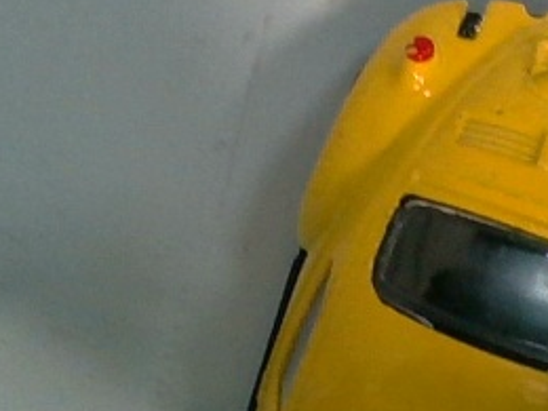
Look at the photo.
Input: Report the depth value at the surface at (445, 138). Answer in cm.
Output: 8.4 centimeters.
Input: From the car at (471, 355), how far is the surface at (445, 138) in cm?
Output: 2.2 centimeters.
Input: Which is at less depth: the car at (471, 355) or the surface at (237, 226)?
Output: The car at (471, 355).
Input: Measure how far the surface at (374, 194) and the surface at (270, 367) are from each other. Answer in cm.
Output: 2.7 centimeters.
Input: What's the camera depth reading for the surface at (270, 367) in cm?
Output: 10.0 centimeters.
Input: Is the distance from the camera to the surface at (374, 194) smaller than the distance from the camera to the surface at (264, 163)?
Output: Yes.
Input: the camera and the surface at (308, 205) less than 4.7 centimeters apart?
Output: No.
